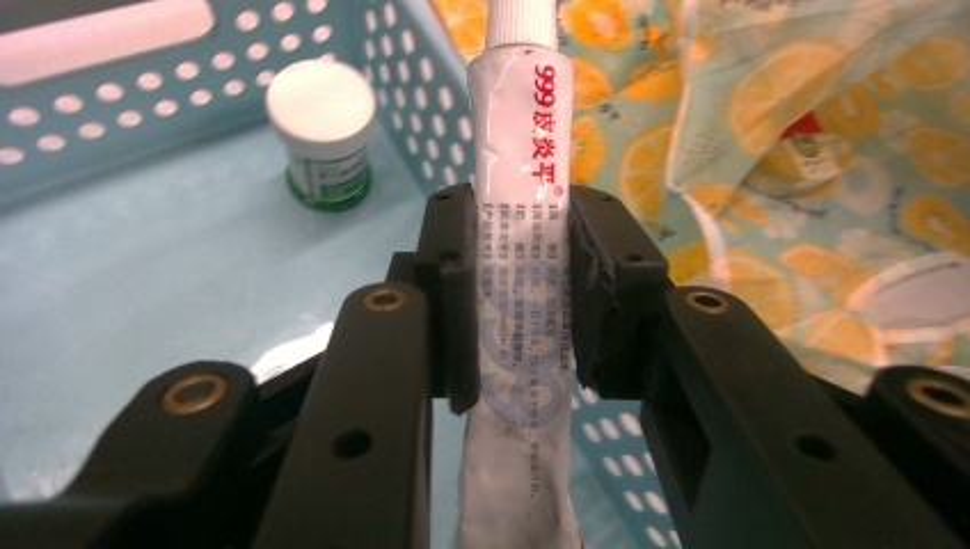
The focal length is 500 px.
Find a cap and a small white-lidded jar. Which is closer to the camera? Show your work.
Cap: at (520, 30), depth ≈ 9.2 cm
Small white-lidded jar: at (321, 101), depth ≈ 19.1 cm
Comparison: 9.2 < 19.1
Answer: cap
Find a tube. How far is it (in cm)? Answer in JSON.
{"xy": [515, 511], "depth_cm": 9.4}
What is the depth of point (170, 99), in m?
0.213
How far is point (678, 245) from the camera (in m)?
0.224
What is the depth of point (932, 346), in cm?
27.0
